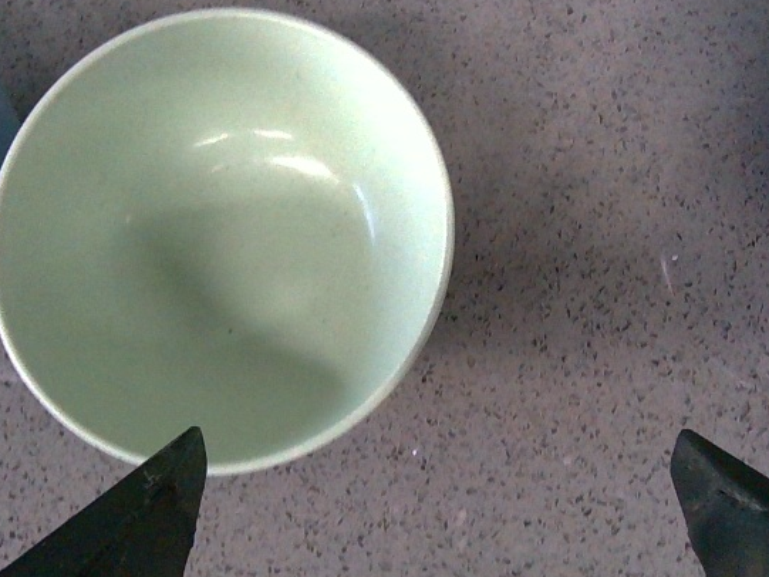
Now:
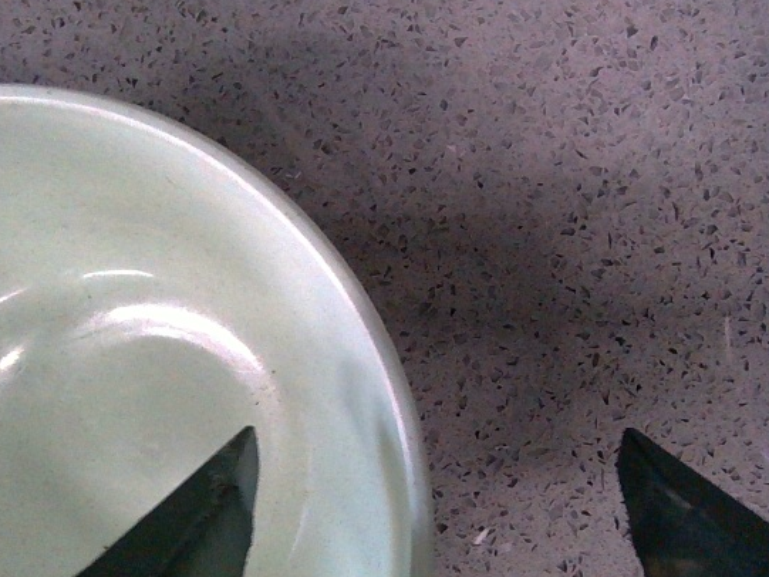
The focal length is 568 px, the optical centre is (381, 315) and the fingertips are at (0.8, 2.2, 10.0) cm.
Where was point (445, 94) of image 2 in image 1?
[454, 48]
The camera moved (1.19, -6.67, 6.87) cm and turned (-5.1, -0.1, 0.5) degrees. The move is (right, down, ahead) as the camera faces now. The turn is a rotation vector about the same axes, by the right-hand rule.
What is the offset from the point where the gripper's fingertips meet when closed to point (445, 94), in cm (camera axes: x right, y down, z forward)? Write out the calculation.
Same point in image 1: (454, 48)
Lens distortion: small
With the camera's turn undone = (454, 48) rotated by (5.1, 0.1, -0.5) degrees = (456, -17)
Parallax in y = -17 - 94 = -111 px
Pixels from centre = -17 - 315 = -332 px
Depth = (focal length · move down - pixels from centre · move ahead) / parallax = (568 · (-6.67) - (-332) · 6.87) / (-111) = (-3788.56 - (-2280.84)) / (-111) = -1507.72 / (-111) = 13.6 cm
Right of the camera = (x - centre x) · depth / focal length = (445 - 381) · 13.6 / 568 = 1.5 cm
Down from the camera = (y - centre y) · depth / focal length = (94 - 315) · 13.6 / 568 = -5.3 cm
Offset = (right, down, depth) - fingertips = (1.5, -5.3, 13.6) - (0.8, 2.2, 10.0) = (0.7, -7.5, 3.6) cm
Would closing now pinch that exact spot? no
